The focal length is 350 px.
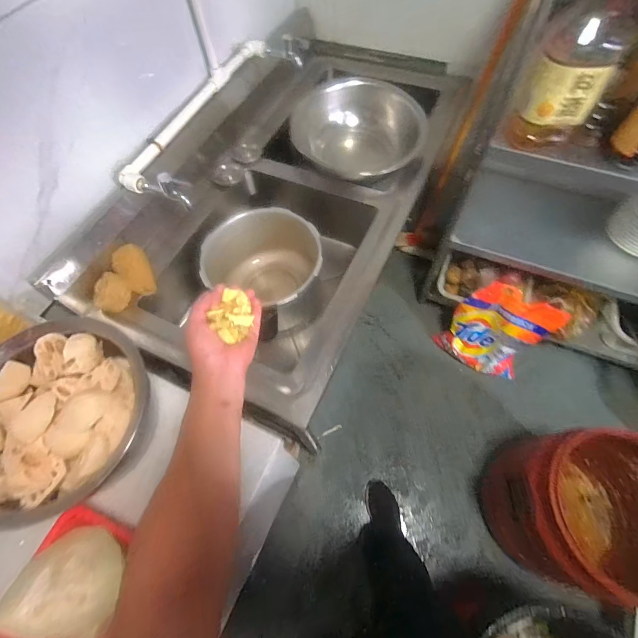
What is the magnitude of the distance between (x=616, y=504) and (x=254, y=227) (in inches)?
59.41

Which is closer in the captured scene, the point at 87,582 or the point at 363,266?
the point at 87,582

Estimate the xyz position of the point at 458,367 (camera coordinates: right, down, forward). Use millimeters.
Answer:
(627, 220, 1577)

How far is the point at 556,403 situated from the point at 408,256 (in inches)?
37.24

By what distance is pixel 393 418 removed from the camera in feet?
4.796

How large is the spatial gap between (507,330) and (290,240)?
0.922 meters

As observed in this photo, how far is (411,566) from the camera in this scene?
1200 millimetres

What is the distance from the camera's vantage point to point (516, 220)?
142.9 cm

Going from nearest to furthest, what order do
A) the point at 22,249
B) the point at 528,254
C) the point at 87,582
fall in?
the point at 87,582
the point at 22,249
the point at 528,254

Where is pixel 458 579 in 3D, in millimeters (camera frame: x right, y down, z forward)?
(457, 856, 1150)

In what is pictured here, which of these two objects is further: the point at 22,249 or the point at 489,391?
the point at 489,391

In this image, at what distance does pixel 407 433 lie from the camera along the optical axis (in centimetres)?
143.1

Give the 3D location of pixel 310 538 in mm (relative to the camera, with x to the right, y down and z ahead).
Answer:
(-31, 795, 1269)

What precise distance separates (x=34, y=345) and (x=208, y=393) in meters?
0.369

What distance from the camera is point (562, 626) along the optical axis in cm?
95.4

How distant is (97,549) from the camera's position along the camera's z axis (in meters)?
0.472

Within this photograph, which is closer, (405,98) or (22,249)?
(22,249)

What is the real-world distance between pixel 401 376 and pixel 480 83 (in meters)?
1.095

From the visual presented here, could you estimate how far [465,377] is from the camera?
1.560m

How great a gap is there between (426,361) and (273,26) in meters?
1.433

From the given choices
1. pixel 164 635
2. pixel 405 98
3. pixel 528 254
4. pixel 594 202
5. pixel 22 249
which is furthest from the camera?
pixel 528 254

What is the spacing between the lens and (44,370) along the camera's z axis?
0.567 m

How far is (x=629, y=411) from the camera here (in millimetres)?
1572
